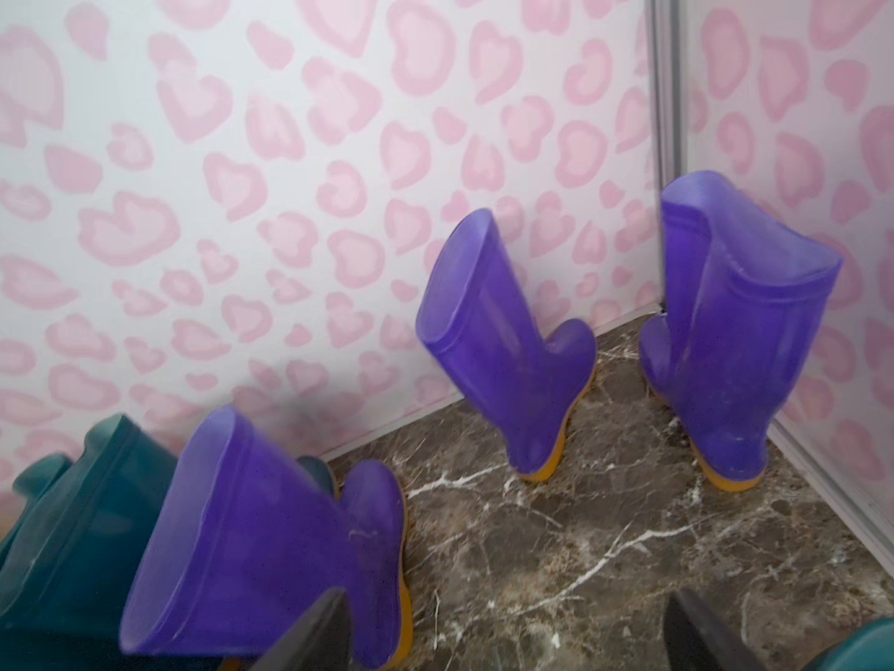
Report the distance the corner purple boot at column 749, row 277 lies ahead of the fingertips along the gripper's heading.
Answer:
19 cm.
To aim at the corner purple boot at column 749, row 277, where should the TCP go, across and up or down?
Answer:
Right: 15 cm and up: 2 cm.
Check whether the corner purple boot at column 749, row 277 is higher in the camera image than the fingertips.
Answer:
Yes.
